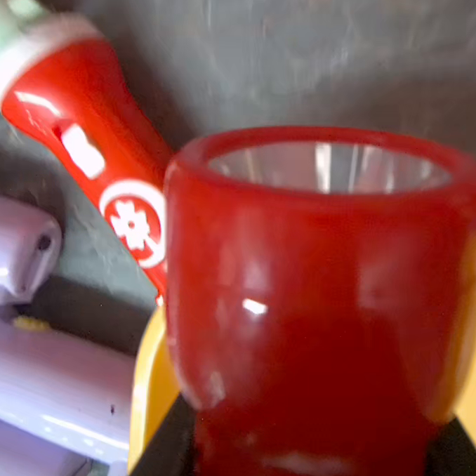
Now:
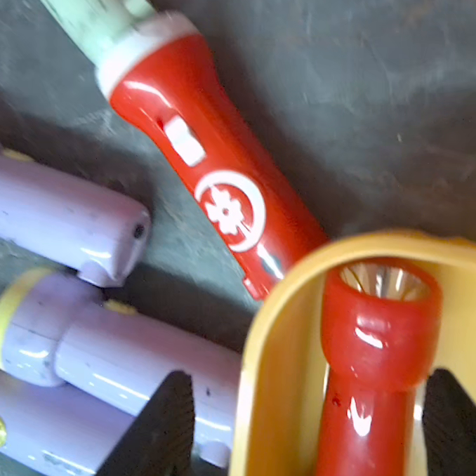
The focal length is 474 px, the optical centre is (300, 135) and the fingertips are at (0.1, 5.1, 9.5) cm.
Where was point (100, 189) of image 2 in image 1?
[5, 201]
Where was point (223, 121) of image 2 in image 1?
[124, 127]
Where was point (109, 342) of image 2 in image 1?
[12, 363]
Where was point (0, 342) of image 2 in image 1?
out of view
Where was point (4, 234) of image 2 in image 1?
out of view
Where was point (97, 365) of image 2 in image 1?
out of view
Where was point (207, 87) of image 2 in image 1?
[106, 89]
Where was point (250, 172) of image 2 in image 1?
[155, 180]
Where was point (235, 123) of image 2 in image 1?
[137, 127]
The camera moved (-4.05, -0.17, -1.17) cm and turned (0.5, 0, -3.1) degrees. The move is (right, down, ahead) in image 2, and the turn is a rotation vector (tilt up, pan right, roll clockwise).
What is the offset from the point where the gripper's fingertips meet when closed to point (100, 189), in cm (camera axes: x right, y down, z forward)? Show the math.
Same point in image 1: (5, 201)
Lens distortion: small
Corrected for the turn = (5, 201) rotated by (-0.5, 0, 3.1) degrees = (1, 189)
Shift in x = 1 − 100 = -99 px
Pixels from centre = 1 − 300 = -299 px
Depth = (focal length × move right − pixels from centre × move ahead) / shift = (474 × (-4.05) − (-299) × (-1.17)) / (-99) = (-1919.7 − 349.83) / (-99) = -2269.53 / (-99) = 22.9 cm
Right of the camera ≈ -9.7 cm
Down from the camera ≈ 2.4 cm
Offset = (right, down, depth) − fingertips = (-9.7, 2.4, 22.9) − (0.1, 5.1, 9.5) = (-9.8, -2.7, 13.4) cm
Would the fingertips close on that exact spot? no
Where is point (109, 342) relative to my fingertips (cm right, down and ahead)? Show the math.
Same point in image 1: (12, 363)
Lens distortion: small
Corrected for the turn = (12, 363) rotated by (-0.5, 0, 3.1) degrees = (-1, 352)
Shift in x = -1 − 109 = -110 px
Pixels from centre = -1 − 300 = -301 px
Depth = (focal length × move right − pixels from centre × move ahead) / shift = (474 × (-4.05) − (-301) × (-1.17)) / (-110) = (-1919.7 − 352.17) / (-110) = -2271.87 / (-110) = 20.7 cm
Right of the camera ≈ -8.3 cm
Down from the camera ≈ 8.4 cm
Offset = (right, down, depth) − fingertips = (-8.3, 8.4, 20.7) − (0.1, 5.1, 9.5) = (-8.4, 3.3, 11.2) cm
Would the fingertips close on that exact spot? no
